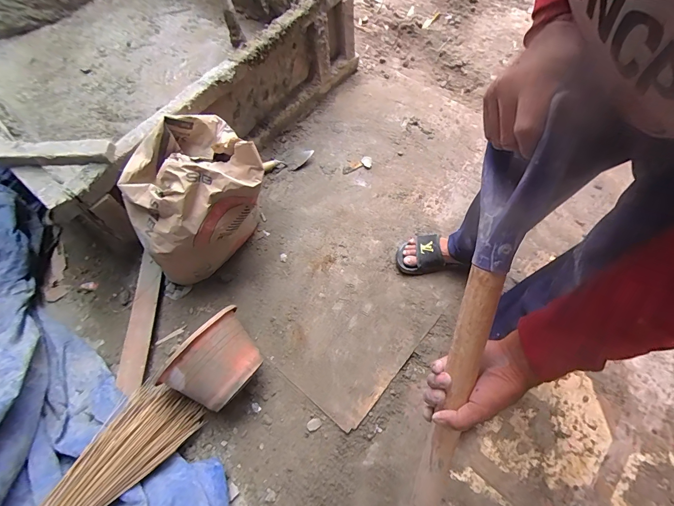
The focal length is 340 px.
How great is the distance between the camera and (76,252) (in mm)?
1061

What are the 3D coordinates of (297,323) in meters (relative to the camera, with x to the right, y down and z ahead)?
(-0.112, 0.198, 0.954)

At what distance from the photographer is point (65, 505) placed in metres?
0.561

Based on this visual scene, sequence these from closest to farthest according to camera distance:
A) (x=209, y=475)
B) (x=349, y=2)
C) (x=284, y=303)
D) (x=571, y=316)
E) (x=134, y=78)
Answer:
(x=571, y=316) → (x=209, y=475) → (x=284, y=303) → (x=349, y=2) → (x=134, y=78)

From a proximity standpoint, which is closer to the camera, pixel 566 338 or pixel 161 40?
pixel 566 338

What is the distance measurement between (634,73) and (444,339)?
2.696 ft

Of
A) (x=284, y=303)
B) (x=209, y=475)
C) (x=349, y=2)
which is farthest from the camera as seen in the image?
(x=349, y=2)

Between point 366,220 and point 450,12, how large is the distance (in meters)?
0.940

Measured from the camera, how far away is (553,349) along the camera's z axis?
0.372 m

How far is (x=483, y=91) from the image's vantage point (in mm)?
1296

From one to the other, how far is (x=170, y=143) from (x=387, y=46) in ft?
3.418

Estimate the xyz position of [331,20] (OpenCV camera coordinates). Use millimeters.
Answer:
(-18, -797, 1162)

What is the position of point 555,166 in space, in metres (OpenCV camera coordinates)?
(0.198, -0.078, 0.305)

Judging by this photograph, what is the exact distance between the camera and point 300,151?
3.850 ft

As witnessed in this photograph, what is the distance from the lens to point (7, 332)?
2.731 feet

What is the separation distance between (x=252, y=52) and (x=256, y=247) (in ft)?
1.767

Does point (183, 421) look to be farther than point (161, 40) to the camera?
No

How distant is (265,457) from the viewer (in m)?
0.805

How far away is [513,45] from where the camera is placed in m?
1.277

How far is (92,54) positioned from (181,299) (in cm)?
107.2

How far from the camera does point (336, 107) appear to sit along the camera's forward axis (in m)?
1.279

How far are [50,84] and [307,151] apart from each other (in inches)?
34.67

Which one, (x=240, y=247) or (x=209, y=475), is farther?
(x=240, y=247)
